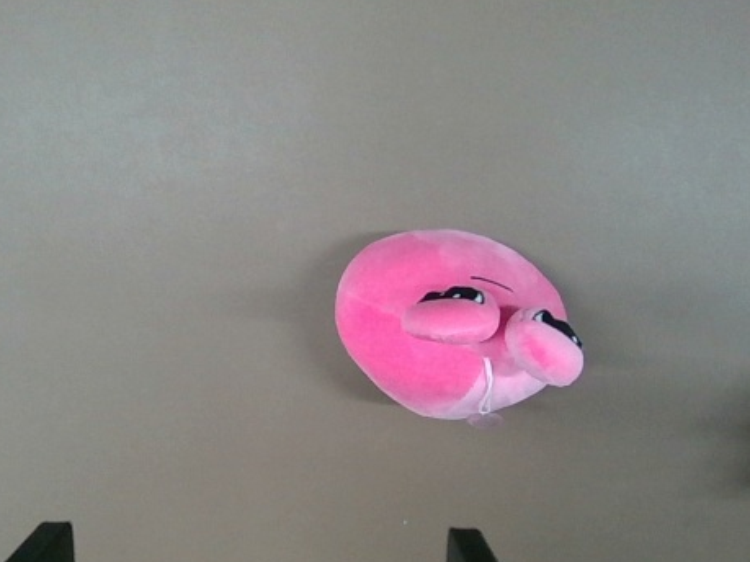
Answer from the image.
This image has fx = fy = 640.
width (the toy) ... 0.161 m
